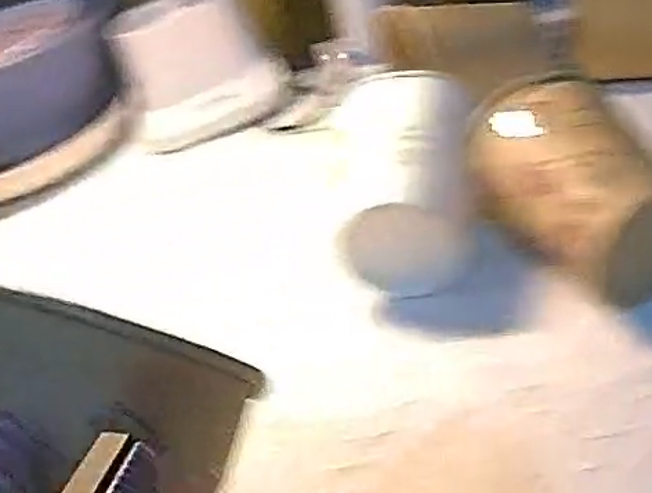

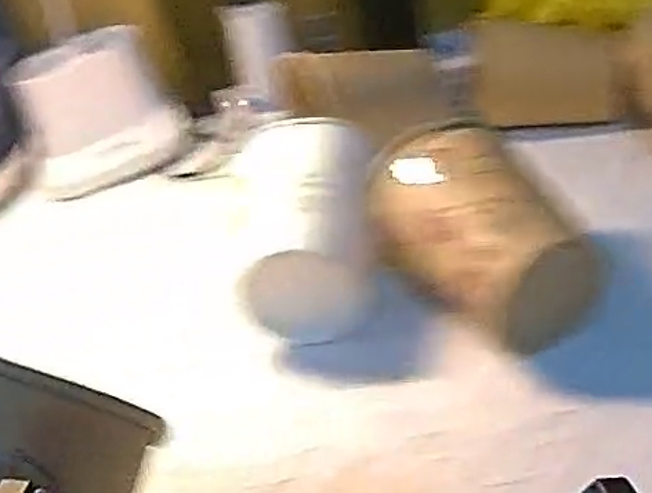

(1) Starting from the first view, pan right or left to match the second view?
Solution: right
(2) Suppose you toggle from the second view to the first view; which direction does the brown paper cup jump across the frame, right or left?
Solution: right
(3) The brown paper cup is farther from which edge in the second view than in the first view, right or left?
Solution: right
